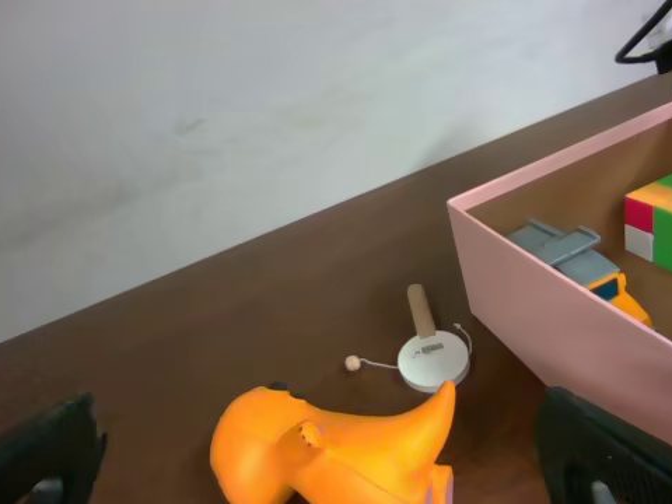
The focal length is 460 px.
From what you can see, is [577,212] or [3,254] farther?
[3,254]

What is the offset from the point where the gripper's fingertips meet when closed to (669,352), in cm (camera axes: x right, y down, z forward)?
(13.2, 0.4, 8.1)

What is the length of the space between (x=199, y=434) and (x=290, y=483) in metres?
0.14

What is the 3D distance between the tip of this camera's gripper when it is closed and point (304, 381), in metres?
0.28

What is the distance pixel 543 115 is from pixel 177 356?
0.58 meters

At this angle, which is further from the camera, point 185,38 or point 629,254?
point 185,38

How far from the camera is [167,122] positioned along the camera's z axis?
1.794 ft

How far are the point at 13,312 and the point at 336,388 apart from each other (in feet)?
1.68

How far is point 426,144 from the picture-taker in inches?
24.83

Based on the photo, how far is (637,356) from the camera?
0.19m

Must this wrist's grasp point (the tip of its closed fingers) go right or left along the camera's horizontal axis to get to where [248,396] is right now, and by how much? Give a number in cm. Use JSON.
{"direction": "left", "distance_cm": 4.9}

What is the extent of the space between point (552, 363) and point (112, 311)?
0.53 m

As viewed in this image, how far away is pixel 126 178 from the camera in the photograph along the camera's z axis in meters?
0.56

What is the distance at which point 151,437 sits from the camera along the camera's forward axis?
14.27 inches

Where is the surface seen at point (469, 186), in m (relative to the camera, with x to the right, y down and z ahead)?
(0.160, -0.078, 0.551)

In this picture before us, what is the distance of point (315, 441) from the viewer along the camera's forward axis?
0.734ft

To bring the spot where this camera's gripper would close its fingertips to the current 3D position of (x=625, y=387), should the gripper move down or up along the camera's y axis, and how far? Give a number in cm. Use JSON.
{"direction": "down", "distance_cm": 2.8}

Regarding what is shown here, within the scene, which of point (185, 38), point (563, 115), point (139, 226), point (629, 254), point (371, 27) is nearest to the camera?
point (629, 254)

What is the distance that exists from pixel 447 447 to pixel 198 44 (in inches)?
19.26

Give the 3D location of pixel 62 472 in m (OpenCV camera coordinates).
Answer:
(-0.049, 0.040, 0.080)

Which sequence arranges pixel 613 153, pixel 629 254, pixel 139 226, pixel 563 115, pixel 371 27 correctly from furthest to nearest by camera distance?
pixel 563 115, pixel 139 226, pixel 371 27, pixel 629 254, pixel 613 153

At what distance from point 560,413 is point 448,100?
583mm

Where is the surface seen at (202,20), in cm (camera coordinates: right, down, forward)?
(-15.2, -26.4, 51.0)

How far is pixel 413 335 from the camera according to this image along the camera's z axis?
0.37 metres

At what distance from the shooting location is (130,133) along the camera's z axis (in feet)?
1.78

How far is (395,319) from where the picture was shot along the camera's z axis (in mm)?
389
